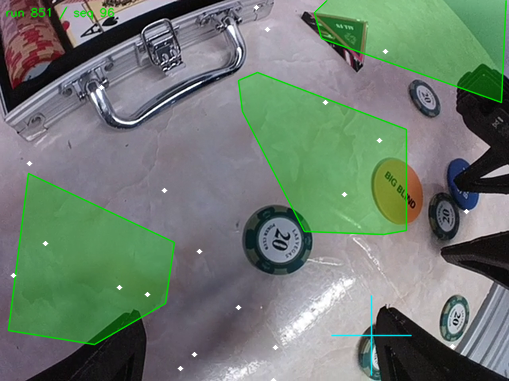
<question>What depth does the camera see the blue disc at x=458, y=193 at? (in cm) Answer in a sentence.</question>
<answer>The depth at the blue disc at x=458, y=193 is 20.1 centimetres.</answer>
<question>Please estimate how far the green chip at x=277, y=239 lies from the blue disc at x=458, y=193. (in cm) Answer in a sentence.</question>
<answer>A string stretched from the green chip at x=277, y=239 to the blue disc at x=458, y=193 would measure 17.2 centimetres.</answer>
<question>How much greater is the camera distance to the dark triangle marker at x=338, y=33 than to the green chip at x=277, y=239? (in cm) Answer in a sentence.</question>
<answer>The difference in camera distance, the dark triangle marker at x=338, y=33 minus the green chip at x=277, y=239, is 4.5 centimetres.</answer>
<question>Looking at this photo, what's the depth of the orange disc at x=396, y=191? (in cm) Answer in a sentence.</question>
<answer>Looking through the camera, the orange disc at x=396, y=191 is about 18.5 centimetres away.</answer>
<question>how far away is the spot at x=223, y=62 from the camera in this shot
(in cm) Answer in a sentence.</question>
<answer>Measured from the camera, the spot at x=223, y=62 is 18.0 centimetres away.</answer>
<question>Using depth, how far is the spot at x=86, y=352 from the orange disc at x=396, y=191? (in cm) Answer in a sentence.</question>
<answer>Measured point to point, the spot at x=86, y=352 and the orange disc at x=396, y=191 are 20.1 centimetres apart.</answer>
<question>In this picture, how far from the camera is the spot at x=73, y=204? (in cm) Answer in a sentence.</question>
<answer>The range from the camera to the spot at x=73, y=204 is 13.8 centimetres.</answer>
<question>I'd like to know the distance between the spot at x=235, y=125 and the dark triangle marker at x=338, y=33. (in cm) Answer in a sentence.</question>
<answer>The real-world distance between the spot at x=235, y=125 and the dark triangle marker at x=338, y=33 is approximately 12.6 centimetres.</answer>
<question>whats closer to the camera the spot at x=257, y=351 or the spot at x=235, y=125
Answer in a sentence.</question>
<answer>Between the spot at x=257, y=351 and the spot at x=235, y=125, the one more in the foreground is the spot at x=257, y=351.</answer>
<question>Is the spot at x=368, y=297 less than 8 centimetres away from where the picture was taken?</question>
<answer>nope</answer>
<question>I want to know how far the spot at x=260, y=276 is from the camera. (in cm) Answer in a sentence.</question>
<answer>Relative to the camera, the spot at x=260, y=276 sits at a depth of 15.4 centimetres.</answer>
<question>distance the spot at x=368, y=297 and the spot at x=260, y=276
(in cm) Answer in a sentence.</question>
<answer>The distance from the spot at x=368, y=297 to the spot at x=260, y=276 is 7.4 centimetres.</answer>
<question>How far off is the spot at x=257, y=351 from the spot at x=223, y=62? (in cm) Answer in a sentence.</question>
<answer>The vector from the spot at x=223, y=62 to the spot at x=257, y=351 has a length of 18.5 centimetres.</answer>
